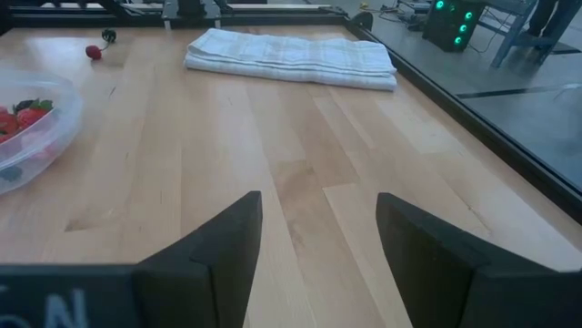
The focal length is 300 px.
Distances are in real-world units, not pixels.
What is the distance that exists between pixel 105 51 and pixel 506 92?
114.35 inches

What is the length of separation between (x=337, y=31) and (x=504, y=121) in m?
1.972

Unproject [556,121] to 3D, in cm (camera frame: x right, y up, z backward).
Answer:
(194.1, 29.3, -211.6)

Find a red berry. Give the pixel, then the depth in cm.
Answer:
(93,52), 49.1 cm

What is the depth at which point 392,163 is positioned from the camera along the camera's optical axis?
34.2 centimetres

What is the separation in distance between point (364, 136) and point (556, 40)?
3.828m

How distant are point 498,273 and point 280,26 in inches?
28.60

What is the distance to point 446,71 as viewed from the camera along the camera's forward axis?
104.40 inches

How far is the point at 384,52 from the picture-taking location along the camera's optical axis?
54.2cm

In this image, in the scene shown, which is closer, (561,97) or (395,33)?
(561,97)

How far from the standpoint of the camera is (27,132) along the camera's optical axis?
10.14 inches

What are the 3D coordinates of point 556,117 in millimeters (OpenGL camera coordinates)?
(1983, 326, -2161)

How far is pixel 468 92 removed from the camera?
2370 mm

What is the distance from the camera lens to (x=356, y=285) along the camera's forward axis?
228 millimetres

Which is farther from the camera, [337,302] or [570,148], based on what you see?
[570,148]

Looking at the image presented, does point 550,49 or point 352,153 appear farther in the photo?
point 550,49

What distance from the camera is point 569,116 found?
219.8 cm

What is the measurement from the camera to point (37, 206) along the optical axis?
0.263m
